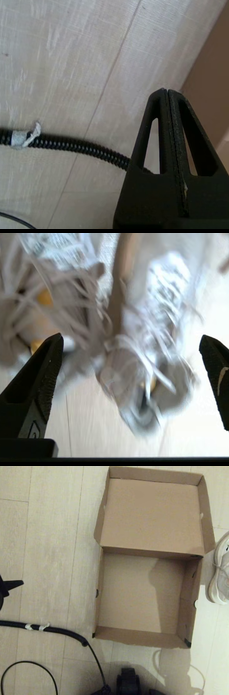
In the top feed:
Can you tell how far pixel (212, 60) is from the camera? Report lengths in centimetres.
34.9 centimetres, roughly.

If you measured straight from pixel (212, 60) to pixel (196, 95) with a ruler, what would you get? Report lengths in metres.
Straight line: 0.057 metres.

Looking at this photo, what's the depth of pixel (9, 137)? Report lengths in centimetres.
Pixel (9, 137) sits about 36.1 centimetres away.

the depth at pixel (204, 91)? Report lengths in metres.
Close to 0.357 metres.

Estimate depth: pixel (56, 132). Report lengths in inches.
That's 15.8 inches.

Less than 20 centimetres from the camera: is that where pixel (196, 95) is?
No

